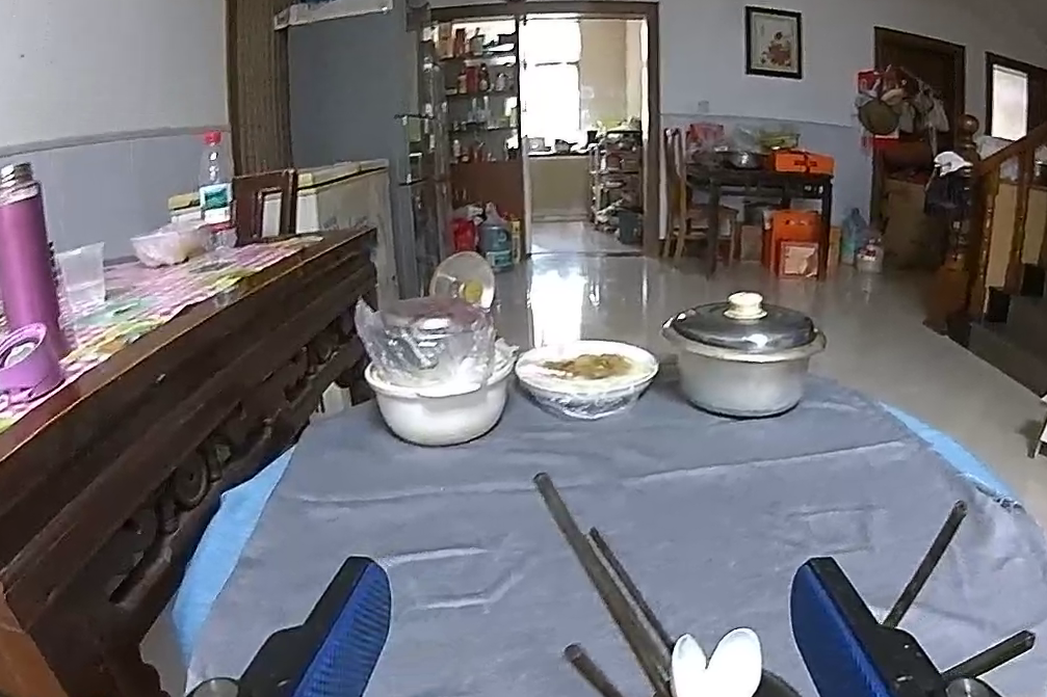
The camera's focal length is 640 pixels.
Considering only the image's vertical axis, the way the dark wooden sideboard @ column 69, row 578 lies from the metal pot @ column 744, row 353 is down.
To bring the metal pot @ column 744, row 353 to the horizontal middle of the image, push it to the left.
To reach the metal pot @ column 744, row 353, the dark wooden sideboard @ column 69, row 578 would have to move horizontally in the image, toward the right.
